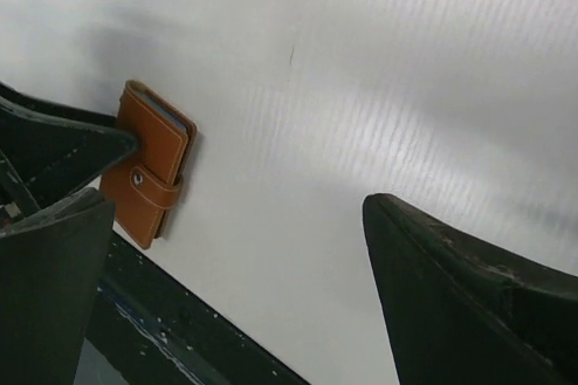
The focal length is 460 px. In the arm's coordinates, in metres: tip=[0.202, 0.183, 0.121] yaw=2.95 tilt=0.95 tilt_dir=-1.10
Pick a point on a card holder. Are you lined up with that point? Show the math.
Card holder: at (144, 185)
Going straight down, the gripper lands at: (382, 158)
Error right in the picture ≈ -0.171 m
Error up in the picture ≈ -0.038 m
Picture right, in the arm's axes = (cos(yaw), sin(yaw)) = (cos(2.95), sin(2.95)) = (-0.982, 0.190)
Picture up, in the arm's axes = (-sin(yaw), cos(yaw)) = (-0.190, -0.982)
Move = error right × picture right + error up × picture up = -0.171 × (-0.982, 0.190) + (-0.038) × (-0.190, -0.982) = (0.175, 0.005) m
Target = tip + move = (0.202, 0.183) + (0.175, 0.005) = (0.377, 0.188) m
Length of the move = √(0.175² + 0.005²) = 0.175 m
Lined up (within 0.02 m)? 0.175 ≥ 0.02, so no
